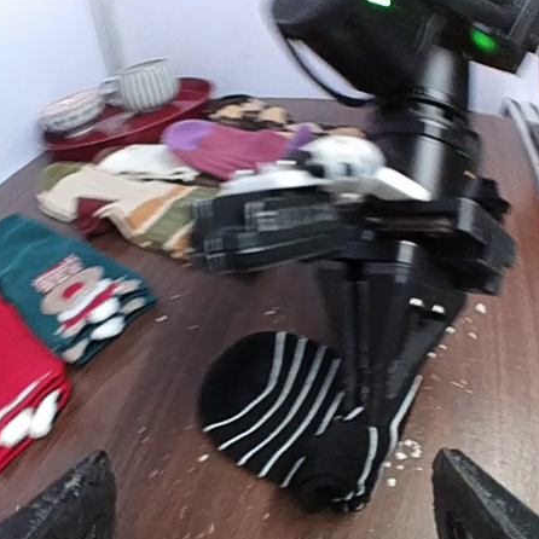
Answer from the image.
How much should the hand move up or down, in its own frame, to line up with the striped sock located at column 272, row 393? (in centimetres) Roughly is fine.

It's 6 cm down.

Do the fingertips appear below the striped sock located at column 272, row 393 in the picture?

Yes.

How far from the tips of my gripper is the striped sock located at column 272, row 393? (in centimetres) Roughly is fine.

My estimate: 12 cm.

